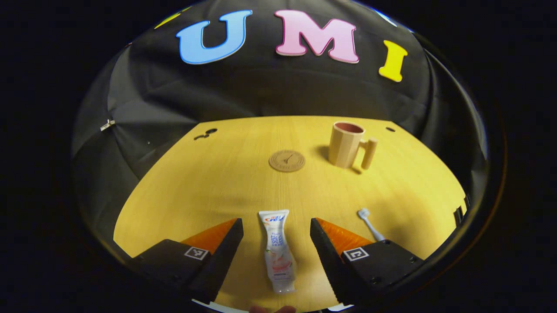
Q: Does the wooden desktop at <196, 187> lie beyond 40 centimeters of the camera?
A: no
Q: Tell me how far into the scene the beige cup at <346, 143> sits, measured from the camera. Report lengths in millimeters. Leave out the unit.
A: 284
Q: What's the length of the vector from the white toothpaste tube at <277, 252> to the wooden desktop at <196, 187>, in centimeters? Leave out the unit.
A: 24.4
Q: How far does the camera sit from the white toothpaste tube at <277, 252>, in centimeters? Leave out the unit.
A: 15.6
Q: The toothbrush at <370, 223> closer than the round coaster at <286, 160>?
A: yes
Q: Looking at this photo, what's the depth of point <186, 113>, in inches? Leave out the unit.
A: 21.7
